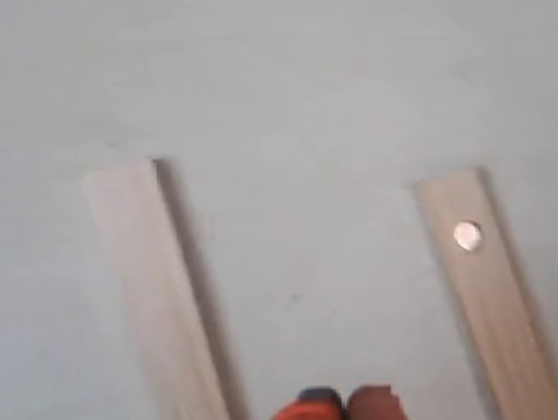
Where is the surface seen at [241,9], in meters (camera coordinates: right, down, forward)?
(-0.010, -0.053, 0.219)

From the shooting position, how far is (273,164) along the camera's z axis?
0.216 metres

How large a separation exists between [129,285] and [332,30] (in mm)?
87

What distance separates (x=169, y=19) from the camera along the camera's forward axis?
0.215 meters

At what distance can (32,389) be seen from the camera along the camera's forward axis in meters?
0.203

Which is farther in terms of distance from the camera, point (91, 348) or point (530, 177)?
point (530, 177)

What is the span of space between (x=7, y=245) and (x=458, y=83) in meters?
0.126

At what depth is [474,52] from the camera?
0.228 metres

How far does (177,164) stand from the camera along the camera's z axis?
8.37 inches

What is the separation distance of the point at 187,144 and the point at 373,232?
0.180 feet

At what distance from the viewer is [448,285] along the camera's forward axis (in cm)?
22.1

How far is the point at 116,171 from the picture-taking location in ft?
0.687

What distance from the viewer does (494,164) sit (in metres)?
0.226

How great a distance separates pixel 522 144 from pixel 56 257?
0.130m

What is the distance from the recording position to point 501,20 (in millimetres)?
230

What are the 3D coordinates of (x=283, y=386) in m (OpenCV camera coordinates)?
(0.001, 0.046, 0.212)

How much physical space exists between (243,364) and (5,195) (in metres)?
0.072

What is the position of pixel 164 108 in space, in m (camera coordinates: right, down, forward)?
(-0.029, -0.026, 0.213)

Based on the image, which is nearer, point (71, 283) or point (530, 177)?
point (71, 283)
